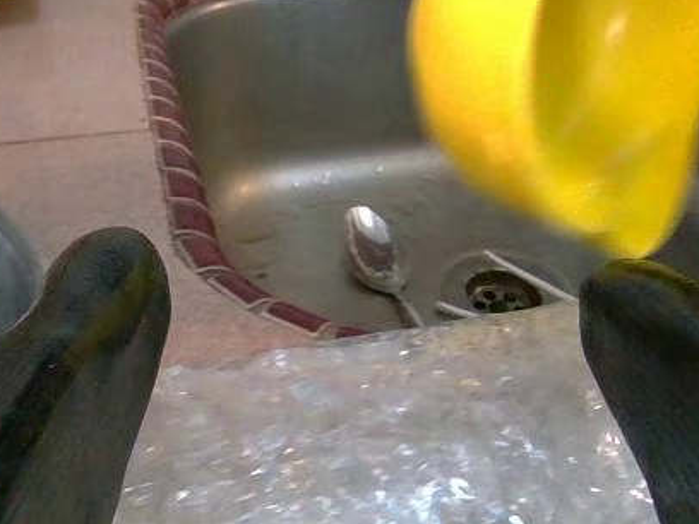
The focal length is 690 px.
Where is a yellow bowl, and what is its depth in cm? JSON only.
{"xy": [567, 52], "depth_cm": 20.5}
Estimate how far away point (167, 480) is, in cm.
10.9
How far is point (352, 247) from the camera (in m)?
0.43
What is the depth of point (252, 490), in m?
0.11
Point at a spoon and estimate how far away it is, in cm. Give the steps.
Pixel: (370, 247)
Edge pixels: (357, 278), (400, 262)
Span in pixels = sqrt((400 - 357)^2 + (278 - 262)^2) = 46 px
Actual span: about 3.0 cm
Depth = focal length * actual span / span in pixels = 690 * 3.0 / 46 = 45.0 cm
